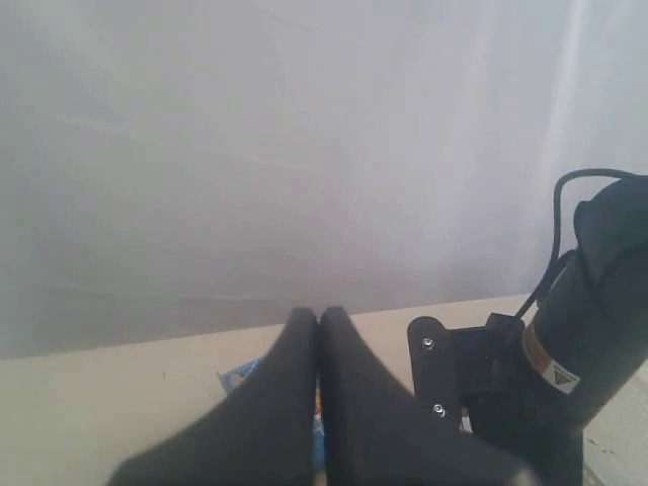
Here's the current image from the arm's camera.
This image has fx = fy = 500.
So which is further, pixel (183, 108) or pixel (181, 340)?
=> pixel (183, 108)
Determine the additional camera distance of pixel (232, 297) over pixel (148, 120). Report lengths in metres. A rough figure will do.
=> 0.17 metres
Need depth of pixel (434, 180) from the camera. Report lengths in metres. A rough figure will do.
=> 1.02 metres
